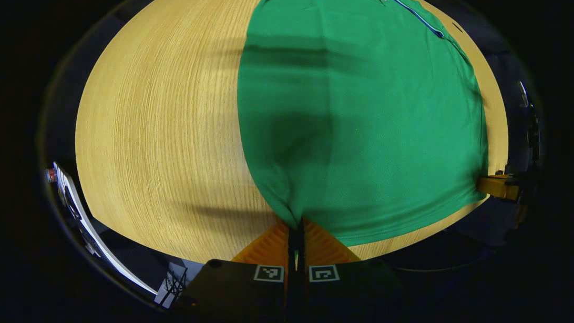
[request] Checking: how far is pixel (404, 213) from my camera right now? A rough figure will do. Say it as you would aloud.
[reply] Fifteen centimetres.
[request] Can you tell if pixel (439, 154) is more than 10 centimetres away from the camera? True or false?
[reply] True.
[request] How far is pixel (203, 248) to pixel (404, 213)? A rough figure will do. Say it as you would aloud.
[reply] Twenty-three centimetres.
